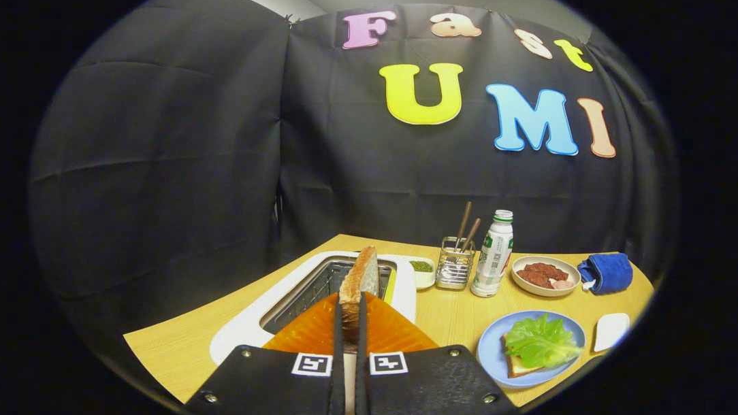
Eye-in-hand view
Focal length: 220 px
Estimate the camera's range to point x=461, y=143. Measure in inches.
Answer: 27.6 in
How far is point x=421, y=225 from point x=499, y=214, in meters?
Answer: 0.415 m
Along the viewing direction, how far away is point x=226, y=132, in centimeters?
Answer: 64.1 cm
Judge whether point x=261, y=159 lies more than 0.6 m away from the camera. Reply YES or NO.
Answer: YES
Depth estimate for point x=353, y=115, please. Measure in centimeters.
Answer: 78.9 cm
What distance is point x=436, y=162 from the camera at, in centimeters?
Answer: 73.8 cm
